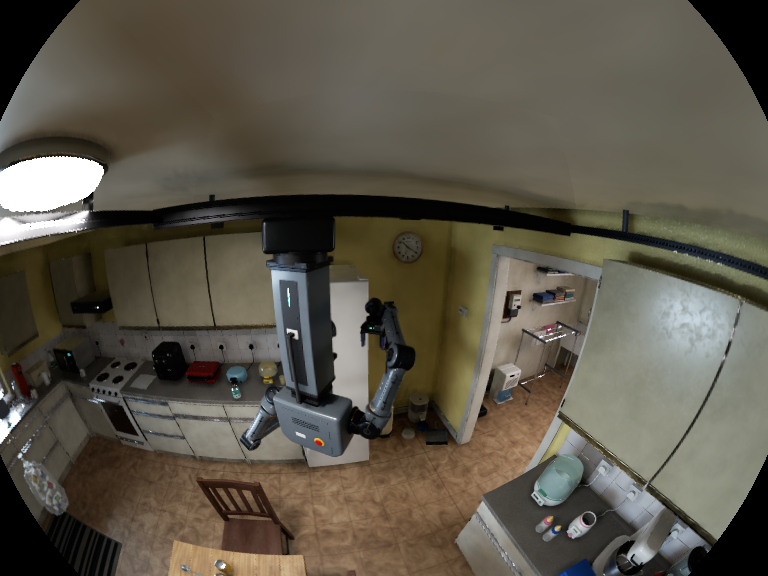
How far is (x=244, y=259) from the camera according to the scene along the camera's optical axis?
1686 mm

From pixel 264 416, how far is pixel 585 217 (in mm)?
1955

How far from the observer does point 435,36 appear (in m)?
0.14

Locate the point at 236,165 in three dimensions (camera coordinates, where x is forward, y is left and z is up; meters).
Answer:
(0.575, 0.421, 0.349)

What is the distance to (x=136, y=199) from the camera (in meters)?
0.69

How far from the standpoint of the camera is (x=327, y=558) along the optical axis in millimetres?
1056

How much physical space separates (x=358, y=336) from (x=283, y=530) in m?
1.58

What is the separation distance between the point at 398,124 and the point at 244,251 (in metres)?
1.68

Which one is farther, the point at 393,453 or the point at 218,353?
the point at 393,453

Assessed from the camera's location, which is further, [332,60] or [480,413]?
[480,413]

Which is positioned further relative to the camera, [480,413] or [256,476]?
[480,413]

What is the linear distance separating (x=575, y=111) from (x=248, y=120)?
0.49 m

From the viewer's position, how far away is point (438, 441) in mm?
2373

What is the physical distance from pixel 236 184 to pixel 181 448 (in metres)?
2.60

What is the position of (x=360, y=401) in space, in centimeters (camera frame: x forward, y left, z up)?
(186.1, 18.7, -90.2)

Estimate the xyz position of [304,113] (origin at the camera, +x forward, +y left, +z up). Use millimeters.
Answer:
(316, 125, 274)

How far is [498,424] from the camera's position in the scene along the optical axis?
2.55m

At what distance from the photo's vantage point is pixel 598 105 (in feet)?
0.56

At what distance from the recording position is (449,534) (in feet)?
4.20

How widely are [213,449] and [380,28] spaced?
2878 mm

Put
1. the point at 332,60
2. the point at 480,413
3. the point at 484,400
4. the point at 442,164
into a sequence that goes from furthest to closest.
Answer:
the point at 484,400 → the point at 480,413 → the point at 442,164 → the point at 332,60

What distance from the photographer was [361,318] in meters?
1.68

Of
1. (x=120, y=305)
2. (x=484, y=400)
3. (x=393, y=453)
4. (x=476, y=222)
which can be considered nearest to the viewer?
(x=476, y=222)
